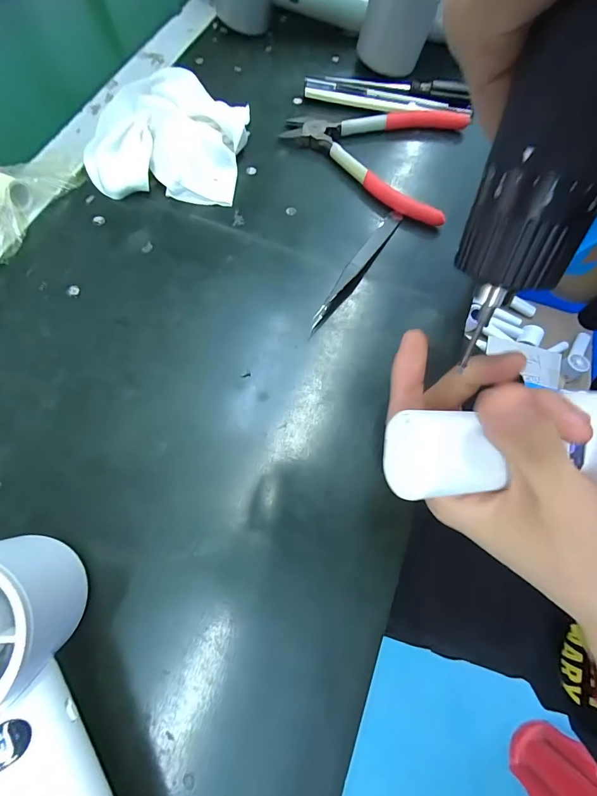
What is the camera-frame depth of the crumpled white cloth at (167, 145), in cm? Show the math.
Edges: (87, 144), (246, 144)
Real size parallel to the image plane ≈ 12.0 cm
Apparent size = 246 − 87 = 159 px
Focal length ≈ 350 px
Depth = focal length × real size / apparent size = 350 × 12.0 / 159 = 26.4 cm
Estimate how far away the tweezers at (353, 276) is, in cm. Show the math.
Edges: (398, 215), (311, 324)
Real size parallel to the image plane ≈ 9.4 cm
Apparent size = √((398 − 311)² + (324 − 215)²) = 139 px
Depth = focal length × real size / apparent size = 350 × 9.4 / 139 = 23.7 cm
